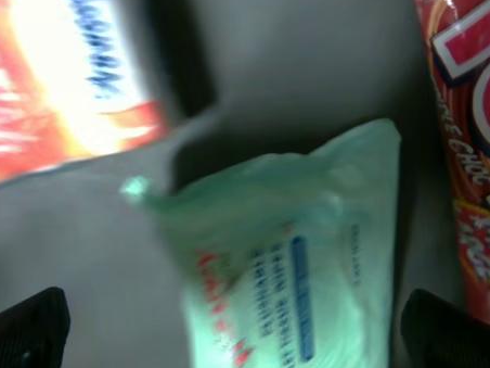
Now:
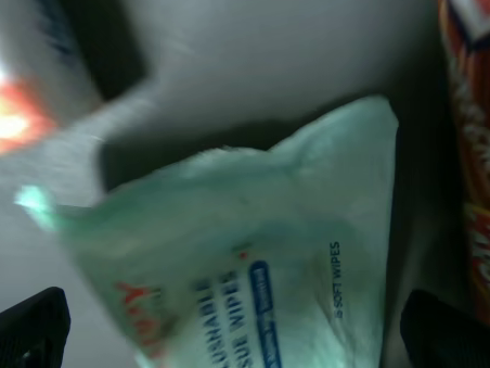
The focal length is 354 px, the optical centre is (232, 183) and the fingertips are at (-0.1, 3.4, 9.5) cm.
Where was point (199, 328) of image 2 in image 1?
[252, 288]
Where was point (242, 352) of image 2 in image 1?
[283, 311]
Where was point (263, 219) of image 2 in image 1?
[304, 206]
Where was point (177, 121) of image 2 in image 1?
[233, 134]
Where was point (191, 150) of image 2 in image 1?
[249, 154]
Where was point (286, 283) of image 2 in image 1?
[319, 255]
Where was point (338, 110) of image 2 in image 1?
[357, 127]
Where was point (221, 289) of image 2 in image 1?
[271, 257]
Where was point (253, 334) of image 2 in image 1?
[292, 296]
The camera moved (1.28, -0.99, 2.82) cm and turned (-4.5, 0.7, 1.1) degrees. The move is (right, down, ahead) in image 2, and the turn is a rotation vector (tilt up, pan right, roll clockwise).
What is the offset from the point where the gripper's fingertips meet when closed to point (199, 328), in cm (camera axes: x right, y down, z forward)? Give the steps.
Match in image 1: (252, 288)
Lens distortion: small
Without the rotation = (252, 288) rotated by (4.5, -0.7, -1.1) degrees = (249, 258)
Parallax in y = 258 − 328 = -70 px
Pixels from centre = 258 − 183 = 75 px
Depth = (focal length × move down − pixels from centre × move ahead) ÷ parallax = (354 × (-0.99) − 75 × 2.82) ÷ (-70) = (-350.46 − 211.5) ÷ (-70) = -561.96 ÷ (-70) = 8.0 cm
Right of the camera = (x − centre x) × depth ÷ focal length = (199 − 232) × 8.0 ÷ 354 = -0.7 cm
Down from the camera = (y − centre y) × depth ÷ focal length = (328 − 183) × 8.0 ÷ 354 = 3.3 cm
Offset = (right, down, depth) − fingertips = (-0.7, 3.3, 8.0) − (-0.1, 3.4, 9.5) = (-0.6, -0.1, -1.5) cm
Between the fingers? yes
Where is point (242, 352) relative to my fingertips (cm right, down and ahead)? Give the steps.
Match in image 1: (283, 311)
Lens distortion: small
Without the rotation = (283, 311) rotated by (4.5, -0.7, -1.1) degrees = (280, 279)
Parallax in y = 279 − 352 = -73 px
Pixels from centre = 279 − 183 = 96 px
Depth = (focal length × move down − pixels from centre × move ahead) ÷ parallax = (354 × (-0.99) − 96 × 2.82) ÷ (-73) = (-350.46 − 270.72) ÷ (-73) = -621.18 ÷ (-73) = 8.5 cm
Right of the camera = (x − centre x) × depth ÷ focal length = (242 − 232) × 8.5 ÷ 354 = 0.2 cm
Down from the camera = (y − centre y) × depth ÷ focal length = (352 − 183) × 8.5 ÷ 354 = 4.1 cm
Offset = (right, down, depth) − fingertips = (0.2, 4.1, 8.5) − (-0.1, 3.4, 9.5) = (0.3, 0.7, -1.0) cm
Between the fingers? yes
